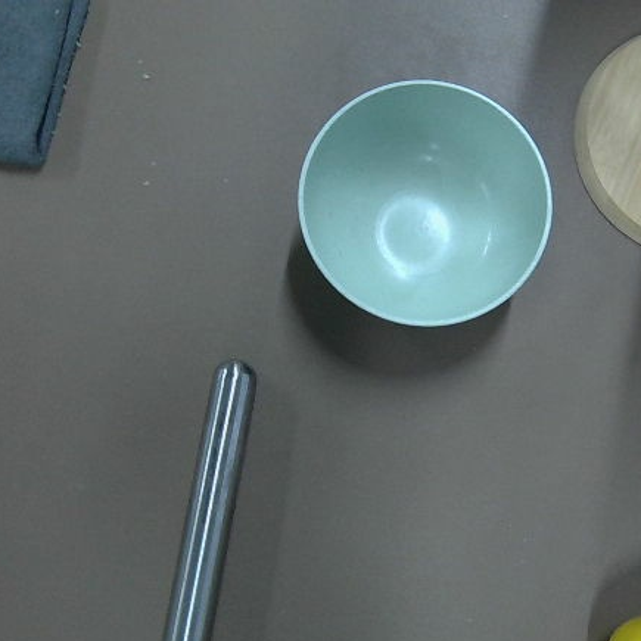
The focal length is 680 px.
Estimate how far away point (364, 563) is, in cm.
38.5
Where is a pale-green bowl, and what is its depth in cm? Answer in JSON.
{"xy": [425, 187], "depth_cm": 40.3}
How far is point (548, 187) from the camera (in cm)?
36.1
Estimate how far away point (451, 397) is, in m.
0.400
